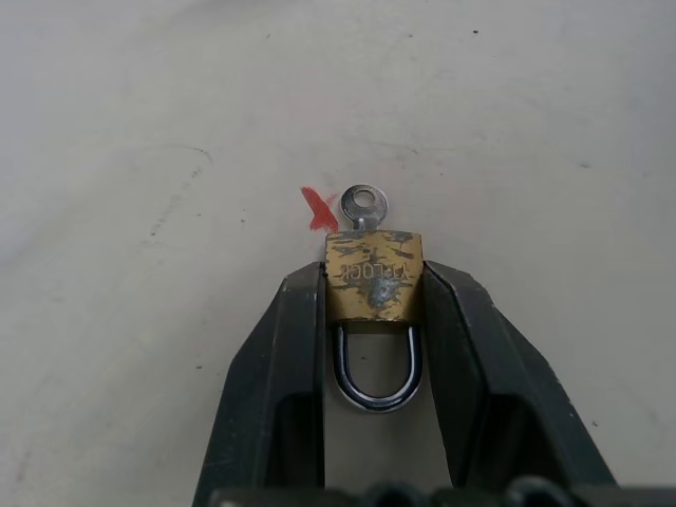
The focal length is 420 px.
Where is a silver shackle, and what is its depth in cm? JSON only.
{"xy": [379, 376], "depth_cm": 9.4}
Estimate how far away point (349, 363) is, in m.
0.095
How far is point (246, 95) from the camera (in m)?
0.139
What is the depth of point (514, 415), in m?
0.060
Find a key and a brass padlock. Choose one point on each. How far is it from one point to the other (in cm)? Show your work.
Key: at (363, 204), depth ≈ 11.6 cm
Brass padlock: at (373, 277), depth ≈ 9.1 cm
Difference in the image plane ≈ 1.9 cm
Depth difference = 11.6 - 9.1 = 2.5 cm
Total distance = √(difference in the image plane² + depth difference²) = √(1.9² + 2.5²) = 3.1 cm
